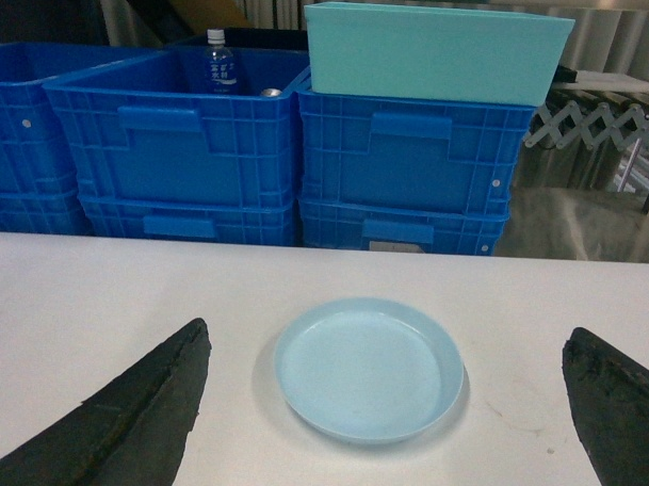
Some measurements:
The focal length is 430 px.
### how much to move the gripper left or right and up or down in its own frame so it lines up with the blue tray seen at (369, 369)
0.01 m right, then 0.26 m down

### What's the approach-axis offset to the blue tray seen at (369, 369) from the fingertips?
0.23 m

